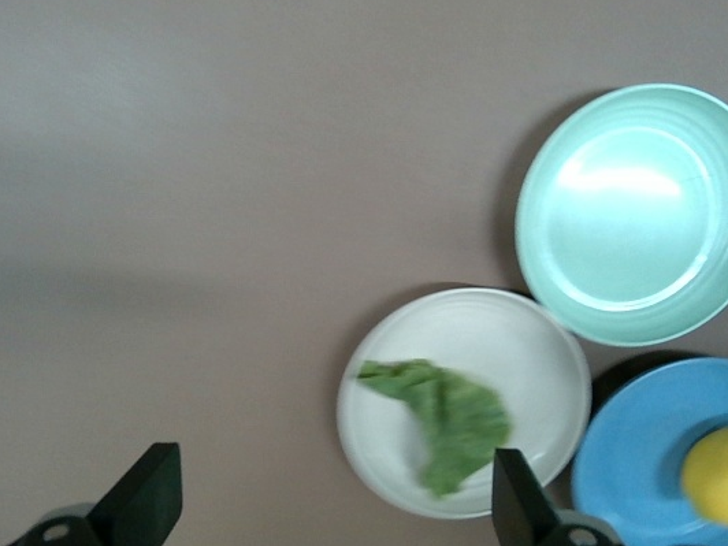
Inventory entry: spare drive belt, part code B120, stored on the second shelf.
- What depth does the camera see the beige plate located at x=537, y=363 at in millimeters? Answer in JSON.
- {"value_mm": 430}
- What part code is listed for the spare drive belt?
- The spare drive belt's part code is B120.
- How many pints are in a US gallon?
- 8 pints
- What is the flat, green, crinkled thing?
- A lettuce-like leaf
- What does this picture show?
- Three round dishes sit on a plain grayish-brown surface, one holding a green leaf and another a yellow object, with two dark gripper fingers at the bottom edge.
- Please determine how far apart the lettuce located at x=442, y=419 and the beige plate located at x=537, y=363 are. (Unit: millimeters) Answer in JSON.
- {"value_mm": 89}
